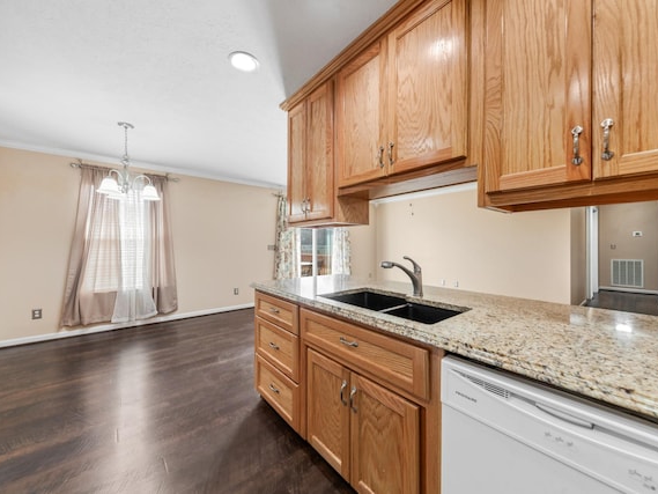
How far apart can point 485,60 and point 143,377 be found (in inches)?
136

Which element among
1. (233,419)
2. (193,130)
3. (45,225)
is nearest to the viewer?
(233,419)

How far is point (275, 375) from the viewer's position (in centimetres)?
190

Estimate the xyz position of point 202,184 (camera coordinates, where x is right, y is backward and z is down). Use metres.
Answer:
(-2.13, -4.71, -1.07)

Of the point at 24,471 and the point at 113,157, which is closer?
the point at 24,471

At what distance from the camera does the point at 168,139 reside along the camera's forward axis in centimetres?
324

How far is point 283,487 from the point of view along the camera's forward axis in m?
1.42

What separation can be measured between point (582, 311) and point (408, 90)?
4.40ft

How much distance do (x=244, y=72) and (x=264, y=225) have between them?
3557 millimetres

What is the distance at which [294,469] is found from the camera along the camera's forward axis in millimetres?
1530

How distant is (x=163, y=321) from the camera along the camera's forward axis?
171 inches

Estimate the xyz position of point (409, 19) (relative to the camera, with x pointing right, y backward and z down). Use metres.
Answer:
(0.41, -1.34, -1.14)

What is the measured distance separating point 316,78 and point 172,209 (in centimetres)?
353

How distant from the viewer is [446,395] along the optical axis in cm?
88

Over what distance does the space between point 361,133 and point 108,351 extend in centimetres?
373

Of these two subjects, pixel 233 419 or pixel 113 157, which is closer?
pixel 233 419

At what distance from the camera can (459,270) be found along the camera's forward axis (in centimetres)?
541

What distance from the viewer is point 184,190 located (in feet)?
14.9

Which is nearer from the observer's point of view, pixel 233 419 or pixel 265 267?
pixel 233 419

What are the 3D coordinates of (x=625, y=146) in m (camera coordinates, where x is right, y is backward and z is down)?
(0.90, -0.78, -0.31)

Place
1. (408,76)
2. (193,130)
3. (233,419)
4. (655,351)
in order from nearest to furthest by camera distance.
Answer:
(655,351) < (408,76) < (233,419) < (193,130)

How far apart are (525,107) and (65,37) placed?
2.50 m

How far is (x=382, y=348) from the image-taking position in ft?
3.66
